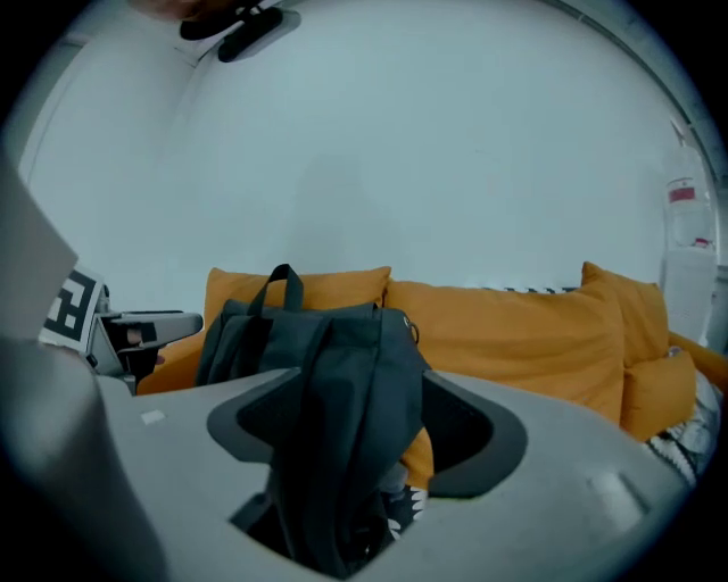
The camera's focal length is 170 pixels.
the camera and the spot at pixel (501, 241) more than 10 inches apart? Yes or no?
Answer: yes
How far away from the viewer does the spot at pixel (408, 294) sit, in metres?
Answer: 0.273 metres
